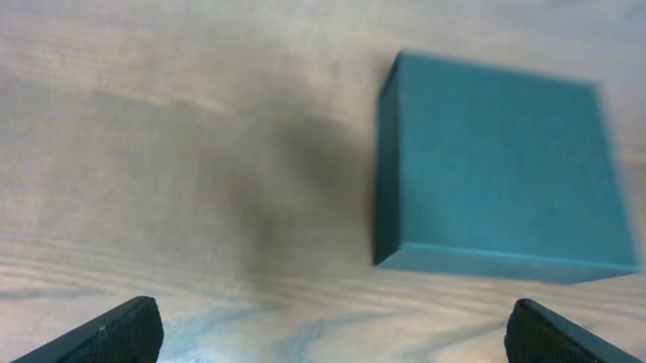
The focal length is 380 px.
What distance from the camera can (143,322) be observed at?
3.48 inches

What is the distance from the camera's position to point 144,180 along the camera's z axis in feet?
1.119

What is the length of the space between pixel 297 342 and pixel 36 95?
33.0 cm

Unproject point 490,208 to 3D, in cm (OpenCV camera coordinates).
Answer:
(12.9, 2.1, 28.8)

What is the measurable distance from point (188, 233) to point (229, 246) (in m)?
0.037

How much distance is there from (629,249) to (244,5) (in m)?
0.447

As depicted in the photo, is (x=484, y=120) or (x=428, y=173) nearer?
(x=428, y=173)

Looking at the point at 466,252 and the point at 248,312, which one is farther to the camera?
the point at 248,312

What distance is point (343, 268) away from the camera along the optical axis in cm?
33.8

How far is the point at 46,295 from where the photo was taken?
0.970 feet

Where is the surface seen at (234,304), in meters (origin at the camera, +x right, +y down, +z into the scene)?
(-0.073, 0.102, 0.313)

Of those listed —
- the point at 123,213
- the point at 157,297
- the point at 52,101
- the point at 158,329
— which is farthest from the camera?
the point at 52,101

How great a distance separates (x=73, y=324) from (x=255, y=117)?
233mm

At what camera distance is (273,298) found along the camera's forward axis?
12.56 inches

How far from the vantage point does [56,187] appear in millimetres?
328

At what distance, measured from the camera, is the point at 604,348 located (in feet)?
0.217

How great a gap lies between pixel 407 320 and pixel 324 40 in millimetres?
312

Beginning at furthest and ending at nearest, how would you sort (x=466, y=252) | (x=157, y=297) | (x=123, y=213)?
(x=123, y=213) → (x=157, y=297) → (x=466, y=252)

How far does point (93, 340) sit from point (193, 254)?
0.263 m

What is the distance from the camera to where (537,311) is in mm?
82

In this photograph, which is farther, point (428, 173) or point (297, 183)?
point (297, 183)

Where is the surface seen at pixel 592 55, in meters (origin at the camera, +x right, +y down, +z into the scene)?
(0.359, -0.169, 0.490)

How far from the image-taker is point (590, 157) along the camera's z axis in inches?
12.63
